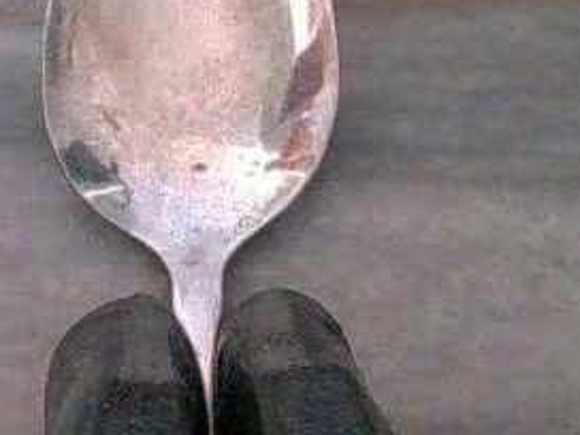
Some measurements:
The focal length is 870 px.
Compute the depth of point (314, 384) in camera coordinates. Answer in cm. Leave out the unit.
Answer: 8
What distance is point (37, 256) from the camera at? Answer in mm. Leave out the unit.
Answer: 105
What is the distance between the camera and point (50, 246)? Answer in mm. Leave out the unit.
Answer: 106
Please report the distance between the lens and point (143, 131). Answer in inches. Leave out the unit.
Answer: 5
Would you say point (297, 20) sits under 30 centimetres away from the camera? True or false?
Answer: True.
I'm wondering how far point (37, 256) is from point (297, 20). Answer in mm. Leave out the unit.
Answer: 52
